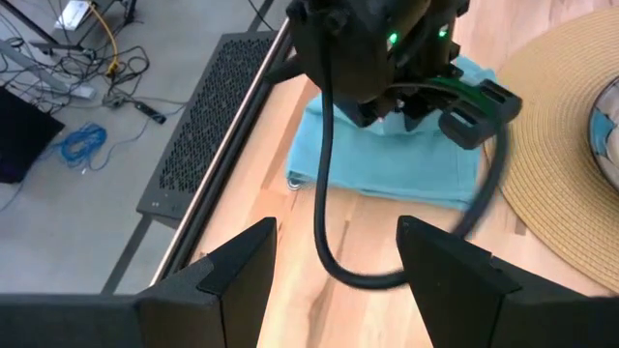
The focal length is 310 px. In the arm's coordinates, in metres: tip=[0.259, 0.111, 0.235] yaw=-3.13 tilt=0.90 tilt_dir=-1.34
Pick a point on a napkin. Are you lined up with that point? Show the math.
Napkin: at (388, 165)
Going straight down, the gripper lands at: (387, 312)
Offset right in the image: about 0.021 m
Offset up in the image: about 0.166 m
Image right, in the arm's axes = (cos(yaw), sin(yaw)) = (cos(-3.13), sin(-3.13)) = (-1.000, -0.012)
Image up, in the arm's axes = (-sin(yaw), cos(yaw)) = (0.012, -1.000)
Move = offset right * image right + offset up * image up = 0.021 * (-1.000, -0.012) + 0.166 * (0.012, -1.000) = (-0.019, -0.166) m
Target = tip + move = (0.259, 0.111) + (-0.019, -0.166) = (0.240, -0.055) m
Length of the move = sqrt((-0.019)^2 + (-0.166)^2) = 0.167 m
Lined up (within 0.02 m)? 0.167 >= 0.02, so no
